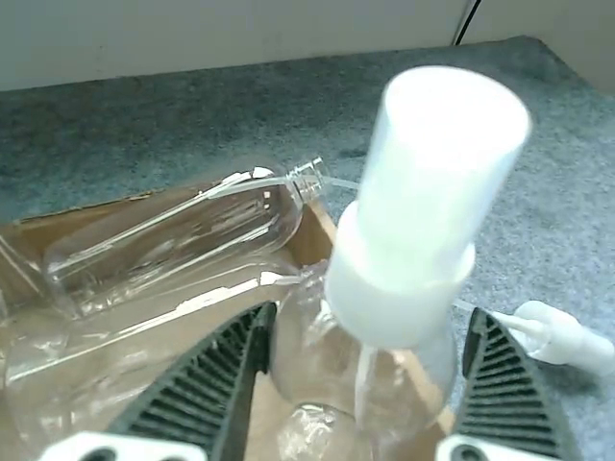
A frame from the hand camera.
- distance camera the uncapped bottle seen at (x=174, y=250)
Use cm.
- From the viewpoint of this photo, the uncapped bottle seen at (x=174, y=250) is 19.0 cm away.
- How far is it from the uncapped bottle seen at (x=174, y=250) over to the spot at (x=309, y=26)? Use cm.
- The estimated distance from the spot at (x=309, y=26) to the uncapped bottle seen at (x=174, y=250) is 24.0 cm.
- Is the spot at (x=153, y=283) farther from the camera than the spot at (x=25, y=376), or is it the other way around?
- Looking at the spot at (x=153, y=283) and the spot at (x=25, y=376), the one further back is the spot at (x=153, y=283).
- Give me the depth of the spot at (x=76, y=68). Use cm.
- The camera is separated from the spot at (x=76, y=68) by 30.6 cm.
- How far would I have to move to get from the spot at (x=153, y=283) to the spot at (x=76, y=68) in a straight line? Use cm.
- Between the spot at (x=153, y=283) and the spot at (x=76, y=68), the distance is 19.9 cm.
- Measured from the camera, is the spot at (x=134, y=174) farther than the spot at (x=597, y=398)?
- yes
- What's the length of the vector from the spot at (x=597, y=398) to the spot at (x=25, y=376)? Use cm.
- Going straight from the spot at (x=597, y=398) to the spot at (x=25, y=376) covers 23.3 cm.
